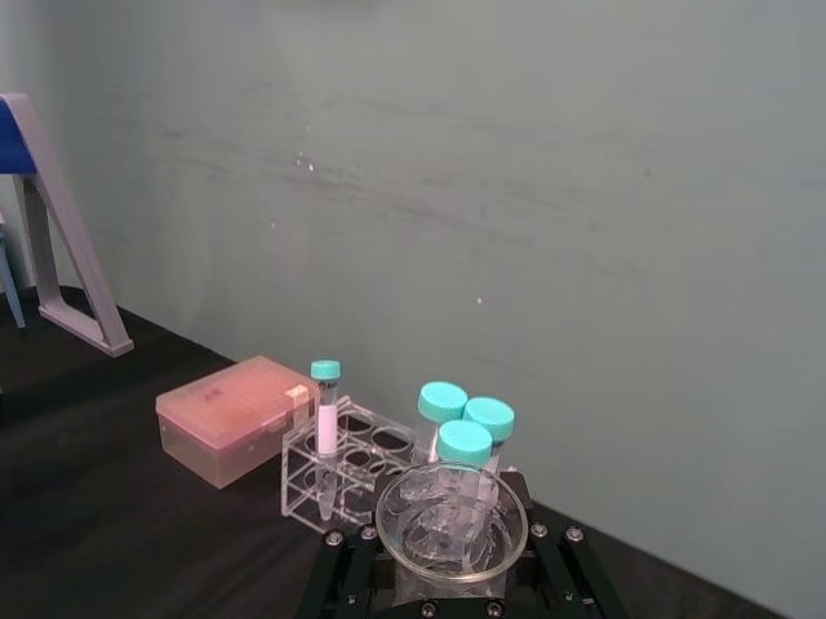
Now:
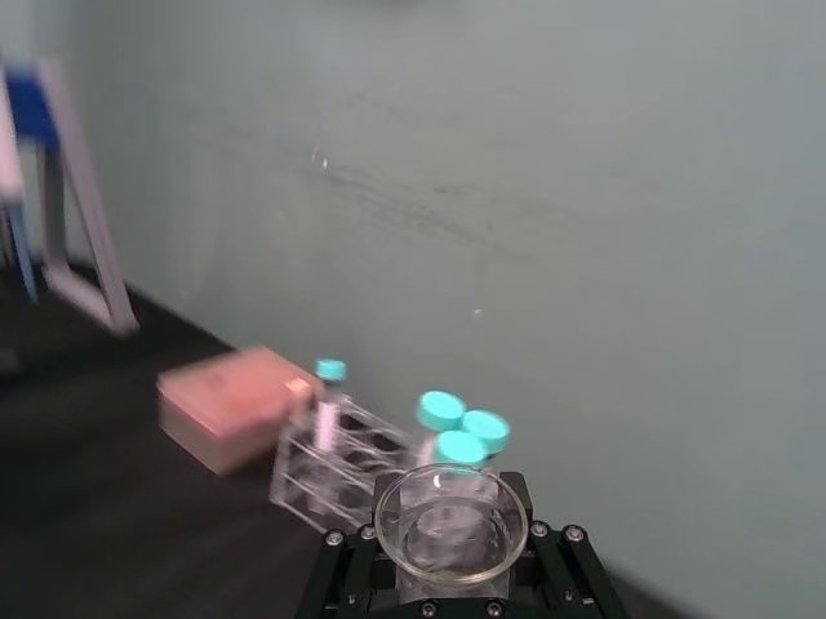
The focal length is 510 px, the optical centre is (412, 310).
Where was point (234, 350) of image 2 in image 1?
[234, 363]
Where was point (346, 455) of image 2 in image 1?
[348, 457]
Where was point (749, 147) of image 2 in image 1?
[739, 100]
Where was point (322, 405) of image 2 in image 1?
[319, 408]
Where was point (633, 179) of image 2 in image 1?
[622, 148]
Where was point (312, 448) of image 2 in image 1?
[313, 452]
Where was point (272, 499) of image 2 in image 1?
[282, 511]
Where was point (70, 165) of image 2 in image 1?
[49, 193]
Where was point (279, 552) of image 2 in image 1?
[289, 564]
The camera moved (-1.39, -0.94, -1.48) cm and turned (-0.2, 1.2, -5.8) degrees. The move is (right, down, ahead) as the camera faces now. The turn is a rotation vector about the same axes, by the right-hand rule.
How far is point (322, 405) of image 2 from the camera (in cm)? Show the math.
Match in image 1: (319, 408)
Lens distortion: small
With the camera's turn undone = (319, 408) rotated by (0.2, -1.2, 5.8) degrees = (299, 396)
Disparity in x = 299 - 322 = -23 px
Pixels from centre = 299 - 412 = -113 px
Depth = (focal length × move right - pixels from centre × move ahead) / disparity = (510 × (-1.39) - (-113) × (-1.48)) / (-23) = (-708.9 - 167.24) / (-23) = -876.14 / (-23) = 38.1 cm
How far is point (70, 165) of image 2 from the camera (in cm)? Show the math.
Match in image 1: (49, 193)
Lens distortion: small
With the camera's turn undone = (49, 193) rotated by (0.2, -1.2, 5.8) degrees = (46, 152)
Disparity in x = 46 - 70 = -24 px
Pixels from centre = 46 - 412 = -366 px
Depth = (focal length × move right - pixels from centre × move ahead) / disparity = (510 × (-1.39) - (-366) × (-1.48)) / (-24) = (-708.9 - 541.68) / (-24) = -1250.58 / (-24) = 52.1 cm
